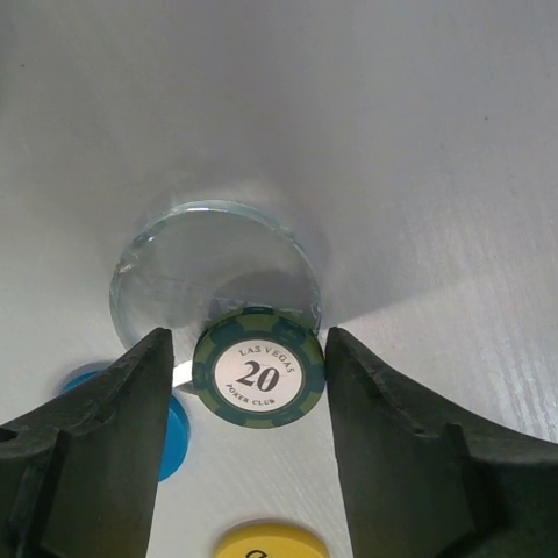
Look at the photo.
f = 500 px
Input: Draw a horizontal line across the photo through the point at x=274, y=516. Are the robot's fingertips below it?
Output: No.
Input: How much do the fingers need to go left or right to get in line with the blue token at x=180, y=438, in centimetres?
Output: Left 2.4cm.
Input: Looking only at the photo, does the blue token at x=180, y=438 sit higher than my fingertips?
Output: No.
